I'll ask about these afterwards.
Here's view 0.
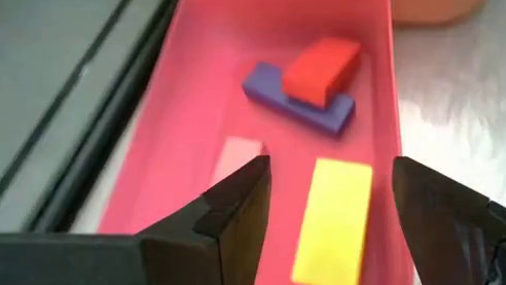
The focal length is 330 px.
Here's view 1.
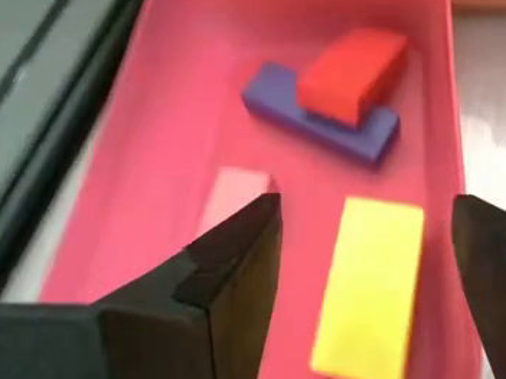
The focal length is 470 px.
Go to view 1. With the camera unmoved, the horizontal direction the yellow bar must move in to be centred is left.
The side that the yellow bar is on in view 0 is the right.
